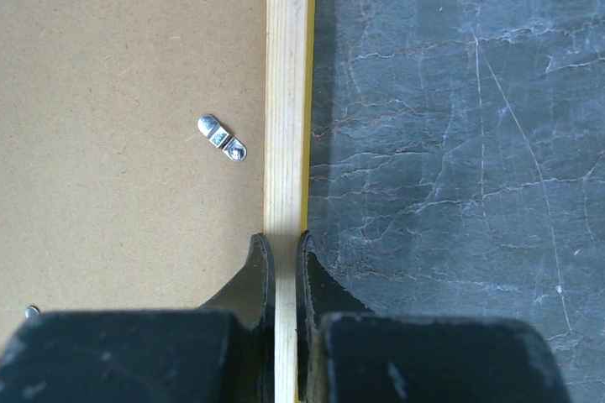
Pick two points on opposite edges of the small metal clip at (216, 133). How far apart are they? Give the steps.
Physical size ≈ 2.6 cm
Edge pixels: (200, 118), (244, 159)
Size in the image = √((244 − 200)² + (159 − 118)²) = 60 px
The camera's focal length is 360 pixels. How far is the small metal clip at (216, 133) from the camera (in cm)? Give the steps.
Depth = focal length × physical size ÷ size in the image = 360 × 2.6 ÷ 60 = 15.6 cm
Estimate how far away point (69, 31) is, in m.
0.161
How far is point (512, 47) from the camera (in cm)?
13.5
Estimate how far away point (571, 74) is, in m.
0.134
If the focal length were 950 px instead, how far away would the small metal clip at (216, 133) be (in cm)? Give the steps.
Depth = focal length × physical size ÷ size in the image = 950 × 2.6 ÷ 60 = 41.2 cm
